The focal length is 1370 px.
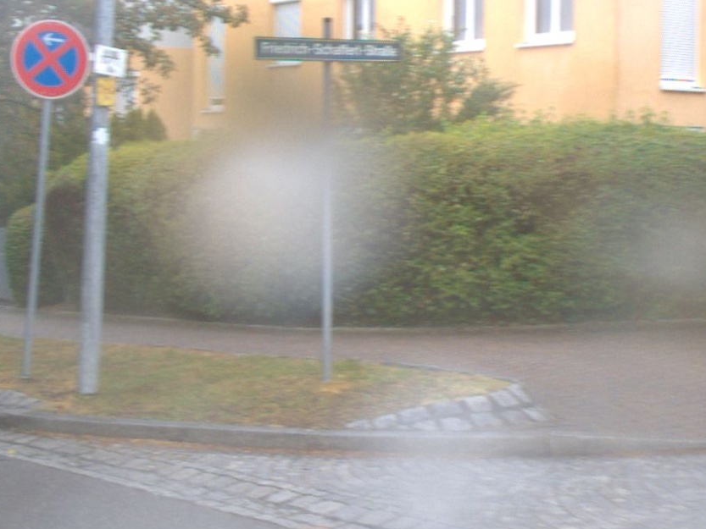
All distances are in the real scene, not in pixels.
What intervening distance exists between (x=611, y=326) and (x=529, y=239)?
128 centimetres

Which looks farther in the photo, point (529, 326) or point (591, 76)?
point (591, 76)

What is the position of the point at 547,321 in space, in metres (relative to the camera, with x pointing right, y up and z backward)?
(2.21, -0.61, -15.48)

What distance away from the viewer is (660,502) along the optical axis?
6663 millimetres

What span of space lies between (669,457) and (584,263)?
723cm

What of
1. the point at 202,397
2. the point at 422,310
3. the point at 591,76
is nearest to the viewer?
the point at 202,397

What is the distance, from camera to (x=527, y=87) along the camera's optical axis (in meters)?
22.7

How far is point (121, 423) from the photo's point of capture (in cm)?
923

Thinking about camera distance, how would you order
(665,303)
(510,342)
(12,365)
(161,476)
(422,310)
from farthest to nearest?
(422,310) → (665,303) → (510,342) → (12,365) → (161,476)

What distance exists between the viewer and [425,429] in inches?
328

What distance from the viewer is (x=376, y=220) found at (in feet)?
52.9

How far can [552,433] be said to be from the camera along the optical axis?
817cm

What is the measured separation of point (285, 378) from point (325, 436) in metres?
1.52

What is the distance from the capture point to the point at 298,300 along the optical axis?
56.6ft

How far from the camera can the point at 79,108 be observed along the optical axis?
13.2m

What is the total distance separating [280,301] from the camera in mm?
17347

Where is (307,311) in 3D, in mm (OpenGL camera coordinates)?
(-579, -560, -17618)

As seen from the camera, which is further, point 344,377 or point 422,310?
point 422,310

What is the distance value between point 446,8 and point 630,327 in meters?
11.5

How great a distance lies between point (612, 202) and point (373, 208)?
119 inches

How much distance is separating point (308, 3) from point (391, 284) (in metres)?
13.6

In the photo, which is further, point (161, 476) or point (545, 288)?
point (545, 288)

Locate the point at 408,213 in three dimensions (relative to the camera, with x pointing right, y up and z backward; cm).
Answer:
(66, 57, -1594)
